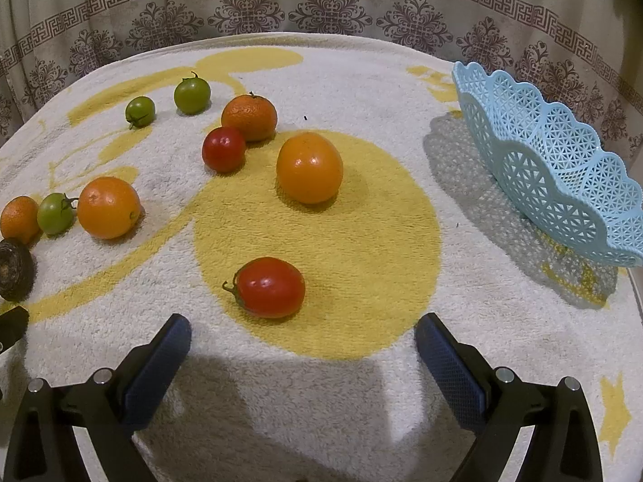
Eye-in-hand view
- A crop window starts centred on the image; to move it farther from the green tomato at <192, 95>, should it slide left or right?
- Right
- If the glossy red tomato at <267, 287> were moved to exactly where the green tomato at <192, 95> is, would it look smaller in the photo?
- Yes
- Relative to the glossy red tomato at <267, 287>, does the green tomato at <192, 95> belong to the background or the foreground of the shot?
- The background
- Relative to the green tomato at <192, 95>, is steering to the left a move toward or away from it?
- Toward
